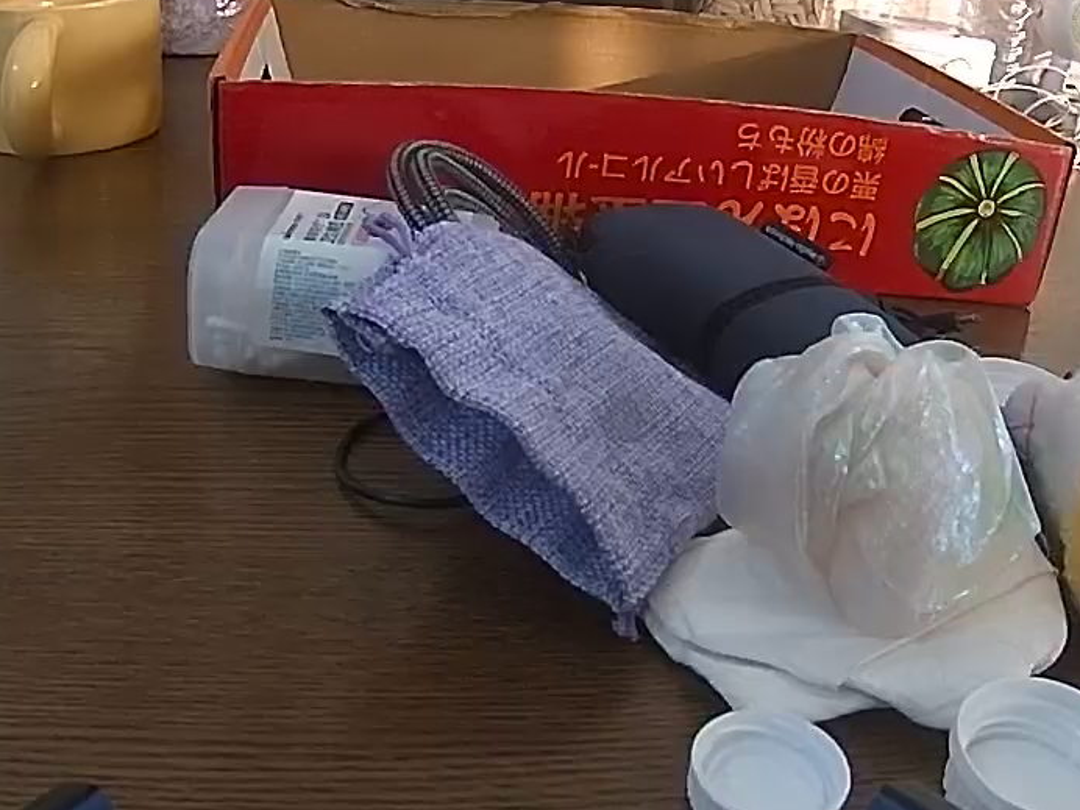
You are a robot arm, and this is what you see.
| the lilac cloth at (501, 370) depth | 0.241 metres |
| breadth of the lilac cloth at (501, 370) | 0.088 metres |
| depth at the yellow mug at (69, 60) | 0.495 metres |
